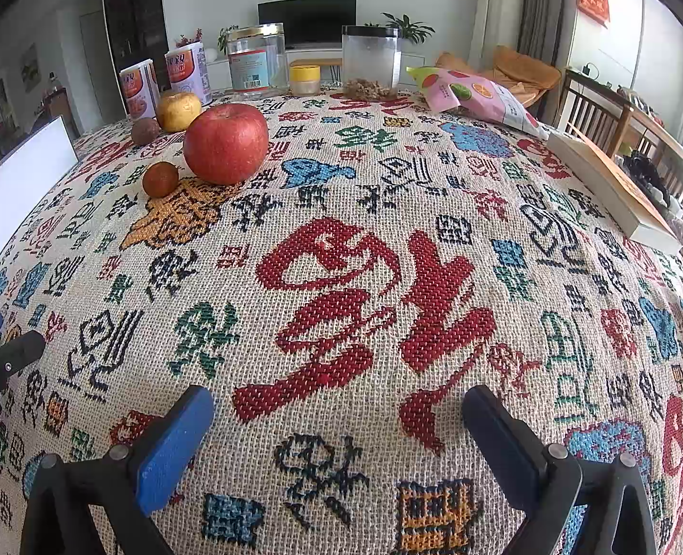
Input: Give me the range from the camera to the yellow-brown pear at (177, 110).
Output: 28.3 cm
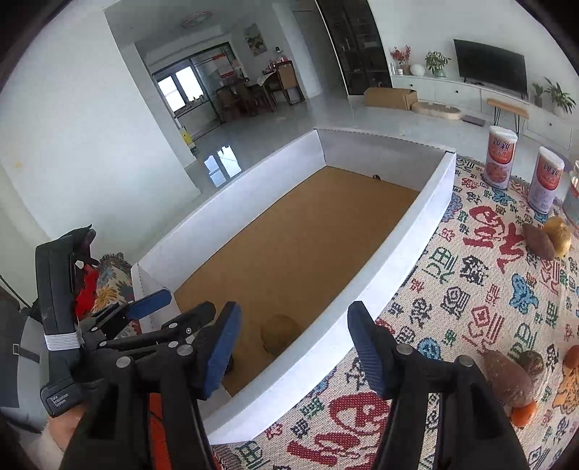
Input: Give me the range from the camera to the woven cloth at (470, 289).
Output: 21.1 cm
